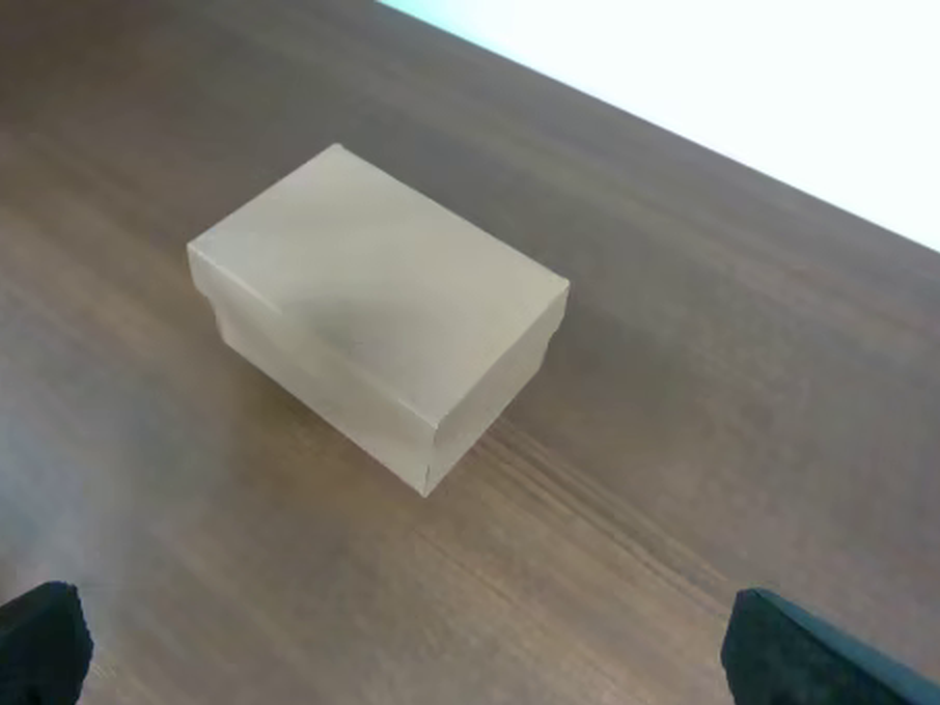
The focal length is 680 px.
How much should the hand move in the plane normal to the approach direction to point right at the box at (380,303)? 1.9 cm to the left / 5.7 cm down.
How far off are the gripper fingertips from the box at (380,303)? 31.0 cm.
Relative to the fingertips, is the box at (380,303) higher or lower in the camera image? Higher.
